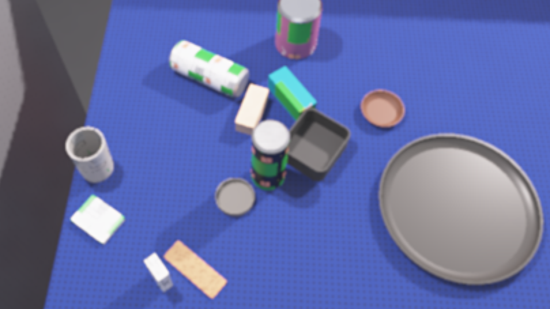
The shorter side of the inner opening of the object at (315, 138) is 3in.
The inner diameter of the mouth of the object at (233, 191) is 2in.
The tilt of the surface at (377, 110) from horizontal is 0°.
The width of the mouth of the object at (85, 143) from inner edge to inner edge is 2in.
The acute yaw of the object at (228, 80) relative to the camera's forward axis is 67°.
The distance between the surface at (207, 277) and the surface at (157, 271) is 3in.
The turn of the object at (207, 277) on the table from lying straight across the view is 38°.
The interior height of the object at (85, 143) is 3in.
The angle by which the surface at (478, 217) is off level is 0°.
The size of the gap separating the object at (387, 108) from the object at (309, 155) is 2in.
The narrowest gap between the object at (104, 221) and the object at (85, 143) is 1in.
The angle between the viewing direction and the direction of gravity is 28°.
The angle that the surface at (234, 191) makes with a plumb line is 90°.
